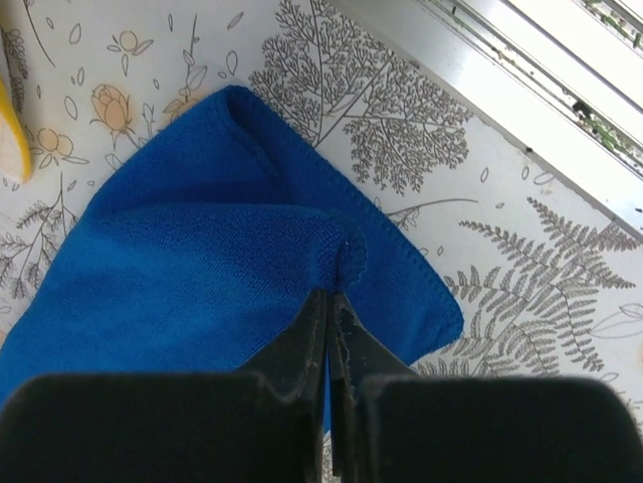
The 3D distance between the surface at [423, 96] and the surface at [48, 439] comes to 16.2 cm.
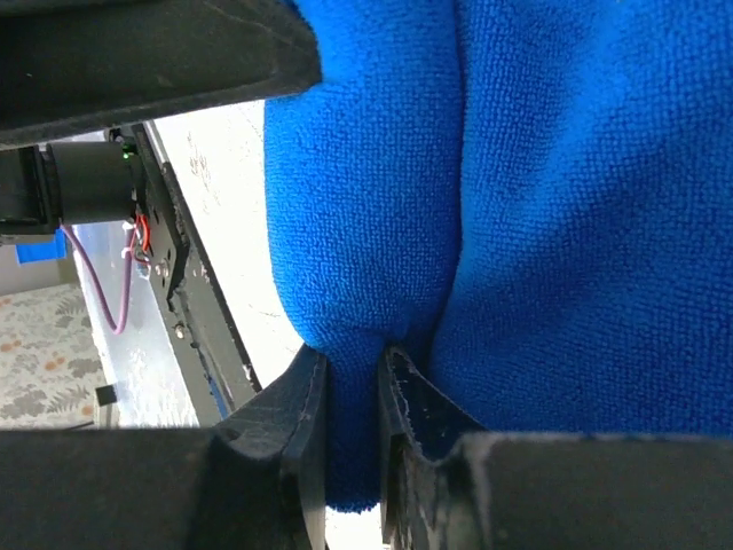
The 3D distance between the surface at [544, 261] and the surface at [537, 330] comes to 1.6 cm.
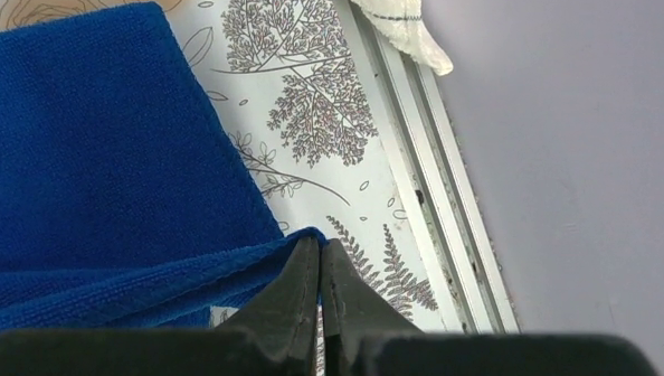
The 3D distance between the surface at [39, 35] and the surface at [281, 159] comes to 9.7 cm.
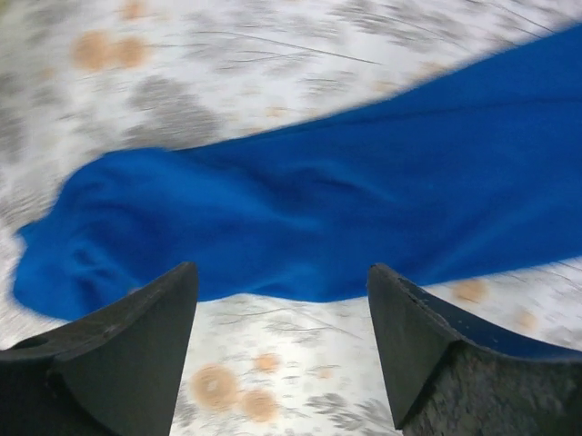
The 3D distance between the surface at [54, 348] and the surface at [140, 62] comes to 34.2 cm.
